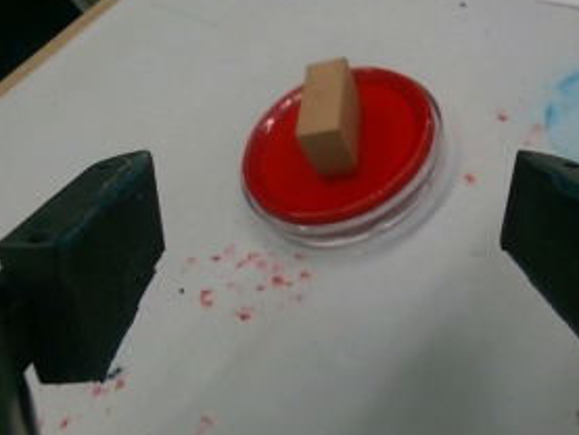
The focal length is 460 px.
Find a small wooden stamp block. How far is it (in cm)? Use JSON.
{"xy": [331, 116], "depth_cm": 14.5}
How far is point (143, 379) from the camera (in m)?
0.161
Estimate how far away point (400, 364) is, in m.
0.131
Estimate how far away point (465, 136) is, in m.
0.169
